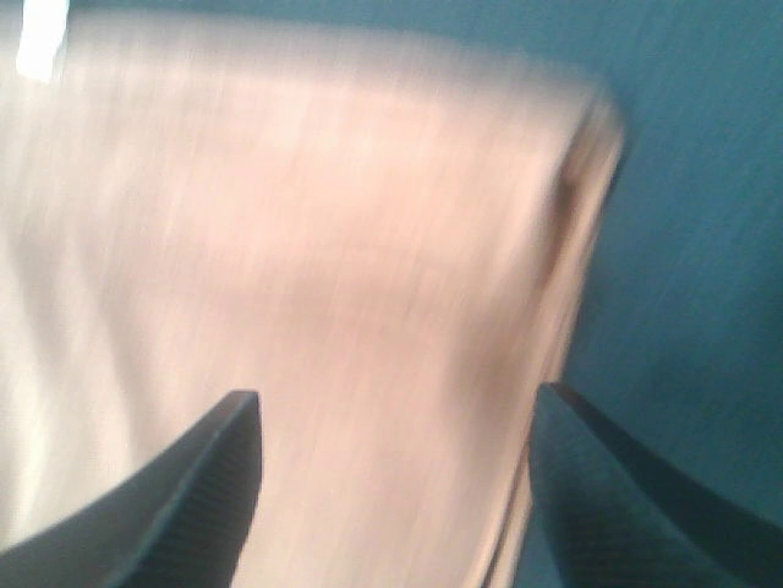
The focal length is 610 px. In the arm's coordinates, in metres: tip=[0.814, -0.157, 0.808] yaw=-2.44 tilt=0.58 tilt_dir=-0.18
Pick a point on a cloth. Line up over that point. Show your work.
Cloth: at (335, 221)
Where the gripper would land: (471, 394)
Gap right in the picture ≈ -0.046 m
Gap up in the picture ≈ 0.055 m
Picture right, in the arm's axes = (cos(yaw), sin(yaw)) = (cos(-2.44), sin(-2.44)) = (-0.764, -0.645)
Picture up, in the arm's axes = (-sin(yaw), cos(yaw)) = (0.645, -0.764)
Move = gap right × picture right + gap up × picture up = -0.046 × (-0.764, -0.645) + 0.055 × (0.645, -0.764) = (0.071, -0.012) m
Target = tip + move = (0.814, -0.157) + (0.071, -0.012) = (0.885, -0.169) m
Distance to move = √(0.071² + (-0.012)²) = 0.072 m
Lined up before the move (within 0.02 m)? 0.072 ≥ 0.02, so no
